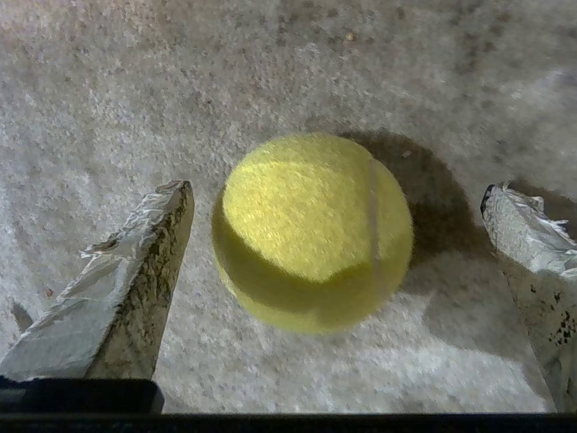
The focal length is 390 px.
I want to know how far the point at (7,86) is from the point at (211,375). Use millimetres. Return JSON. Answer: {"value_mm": 211}
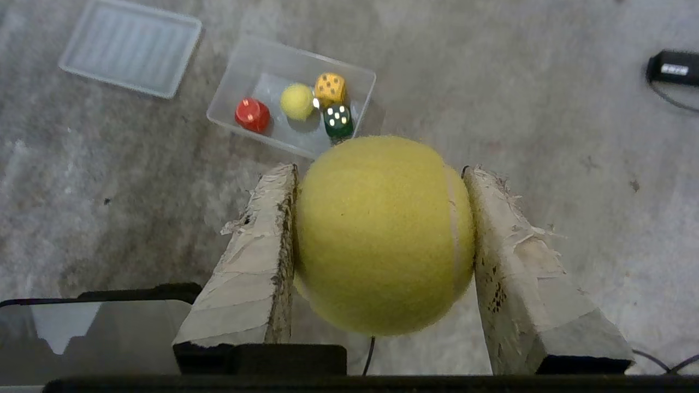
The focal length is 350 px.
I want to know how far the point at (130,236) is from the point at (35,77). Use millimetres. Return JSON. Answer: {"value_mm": 431}
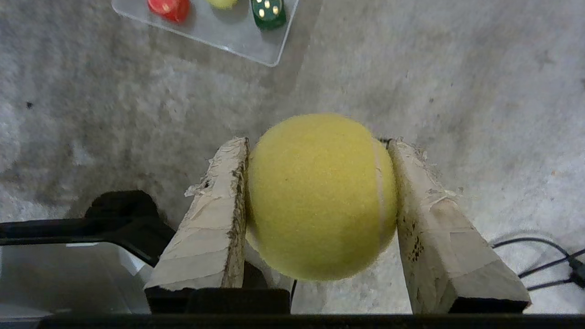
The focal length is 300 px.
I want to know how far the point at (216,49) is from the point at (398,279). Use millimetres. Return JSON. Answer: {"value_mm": 562}
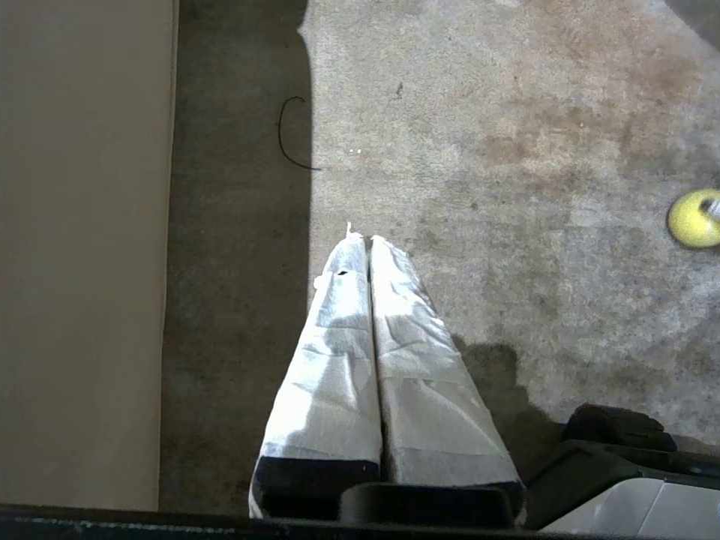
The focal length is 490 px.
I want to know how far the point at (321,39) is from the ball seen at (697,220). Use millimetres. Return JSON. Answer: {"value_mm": 496}
